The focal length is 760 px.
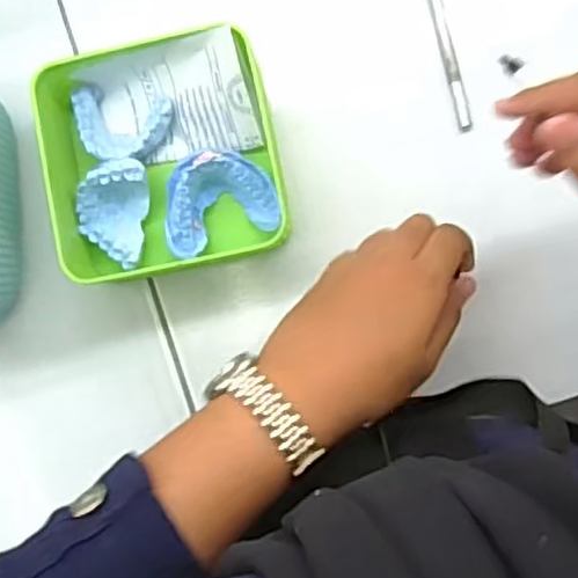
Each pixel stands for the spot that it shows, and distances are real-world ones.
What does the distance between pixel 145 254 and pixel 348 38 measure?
190 mm

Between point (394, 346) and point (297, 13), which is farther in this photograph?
point (297, 13)

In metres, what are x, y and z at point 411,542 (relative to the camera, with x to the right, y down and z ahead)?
(0.032, 0.066, 0.215)

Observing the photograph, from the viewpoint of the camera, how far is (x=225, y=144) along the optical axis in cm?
45.7

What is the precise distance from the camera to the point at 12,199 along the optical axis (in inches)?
17.93

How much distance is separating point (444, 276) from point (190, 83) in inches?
7.33

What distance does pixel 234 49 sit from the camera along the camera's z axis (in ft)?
1.368

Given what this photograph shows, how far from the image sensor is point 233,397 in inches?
13.86

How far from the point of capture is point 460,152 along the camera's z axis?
47.2 centimetres

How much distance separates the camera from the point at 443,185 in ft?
1.569

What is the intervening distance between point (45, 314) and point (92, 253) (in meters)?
0.055

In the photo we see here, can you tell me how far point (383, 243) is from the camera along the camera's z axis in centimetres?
40.3

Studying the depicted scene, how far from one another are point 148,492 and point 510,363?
0.253 metres

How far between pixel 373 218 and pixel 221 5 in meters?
0.174

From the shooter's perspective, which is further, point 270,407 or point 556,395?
point 556,395

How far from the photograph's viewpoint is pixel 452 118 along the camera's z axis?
1.535 ft

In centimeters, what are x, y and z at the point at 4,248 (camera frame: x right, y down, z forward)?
(-16.8, -2.4, 44.1)

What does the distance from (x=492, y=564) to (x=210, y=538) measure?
0.155 m

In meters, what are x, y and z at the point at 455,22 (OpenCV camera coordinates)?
(0.103, -0.165, 0.463)

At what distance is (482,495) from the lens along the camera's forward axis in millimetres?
233

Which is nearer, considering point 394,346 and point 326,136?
point 394,346
